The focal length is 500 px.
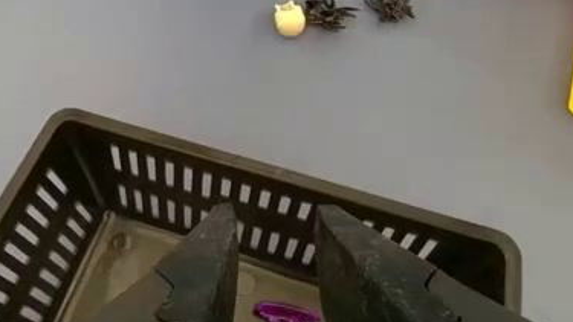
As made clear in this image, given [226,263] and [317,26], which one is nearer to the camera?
[226,263]

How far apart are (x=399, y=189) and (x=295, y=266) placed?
6.1cm

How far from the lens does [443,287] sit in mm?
72

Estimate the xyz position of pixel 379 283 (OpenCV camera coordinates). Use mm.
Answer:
(13, 17, 73)

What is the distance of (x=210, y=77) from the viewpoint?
24.1 cm

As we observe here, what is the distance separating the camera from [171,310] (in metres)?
0.061

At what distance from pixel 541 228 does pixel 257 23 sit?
0.162 m

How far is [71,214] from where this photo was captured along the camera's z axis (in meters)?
0.172

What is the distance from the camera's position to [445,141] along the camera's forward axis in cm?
23.9

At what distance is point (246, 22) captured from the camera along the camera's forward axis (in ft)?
0.858

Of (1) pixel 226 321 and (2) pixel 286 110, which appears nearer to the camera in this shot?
(1) pixel 226 321

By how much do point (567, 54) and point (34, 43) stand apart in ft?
0.905

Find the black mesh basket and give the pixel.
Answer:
(104,194)

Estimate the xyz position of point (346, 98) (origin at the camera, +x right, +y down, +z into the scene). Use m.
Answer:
(0.028, -0.030, 0.244)

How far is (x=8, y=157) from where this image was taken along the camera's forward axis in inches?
8.15

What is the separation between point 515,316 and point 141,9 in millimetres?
242

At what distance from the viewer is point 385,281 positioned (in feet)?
0.239
